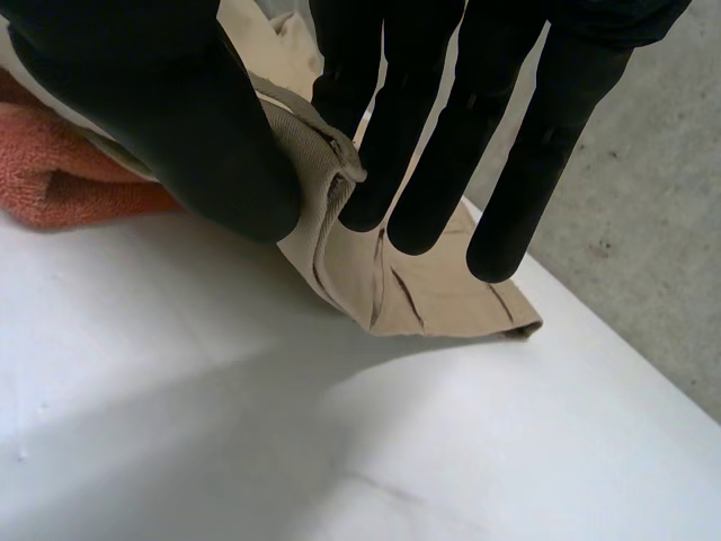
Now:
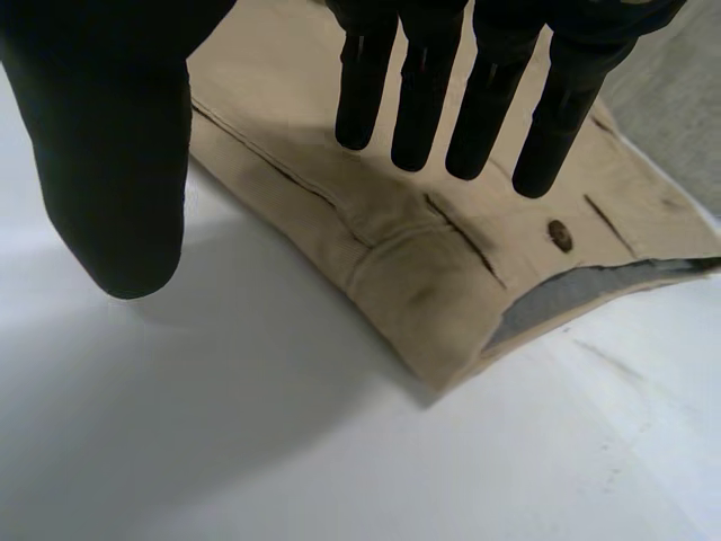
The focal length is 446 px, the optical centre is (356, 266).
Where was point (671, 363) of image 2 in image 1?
[467, 475]
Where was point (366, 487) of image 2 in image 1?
out of view
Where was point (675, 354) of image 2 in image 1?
[474, 463]
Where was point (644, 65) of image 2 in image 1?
[495, 154]
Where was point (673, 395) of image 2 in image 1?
[458, 516]
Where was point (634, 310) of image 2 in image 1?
[435, 419]
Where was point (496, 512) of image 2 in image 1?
out of view
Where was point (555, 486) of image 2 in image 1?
out of view
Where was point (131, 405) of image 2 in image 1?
out of view
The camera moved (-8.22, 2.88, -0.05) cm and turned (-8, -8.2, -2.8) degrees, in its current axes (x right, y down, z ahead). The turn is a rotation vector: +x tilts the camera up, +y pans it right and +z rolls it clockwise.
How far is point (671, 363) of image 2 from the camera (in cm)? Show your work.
Same point in image 1: (467, 475)
Lens distortion: small
With the camera's turn undone = (467, 475) rotated by (8, 8.2, 2.8) degrees = (521, 417)
Disparity in x = 521 − 671 = -150 px
Pixels from centre = 521 − 356 = 165 px
Depth = (focal length × move right − pixels from centre × move ahead) ÷ disparity = (446 × (-8.22) − 165 × (-0.05)) ÷ (-150) = (-3666.12 − (-8.25)) ÷ (-150) = -3657.87 ÷ (-150) = 24.4 cm
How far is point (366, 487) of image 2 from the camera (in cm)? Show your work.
Same point in image 1: out of view, so can't triangulate
Depth by eye ≈ 11.6 cm
